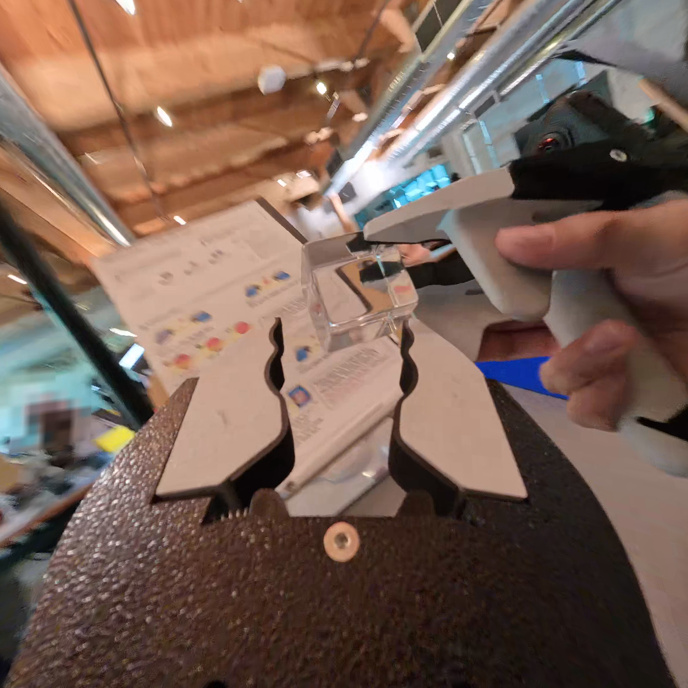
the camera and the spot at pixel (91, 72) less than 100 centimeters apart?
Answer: no
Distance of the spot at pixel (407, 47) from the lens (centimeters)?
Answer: 369.3
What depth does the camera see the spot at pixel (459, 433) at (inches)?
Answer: 2.9
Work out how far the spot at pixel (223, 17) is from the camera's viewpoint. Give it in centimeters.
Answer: 262.8
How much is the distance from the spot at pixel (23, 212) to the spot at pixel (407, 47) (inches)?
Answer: 186.5
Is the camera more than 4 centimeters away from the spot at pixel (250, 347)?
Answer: yes
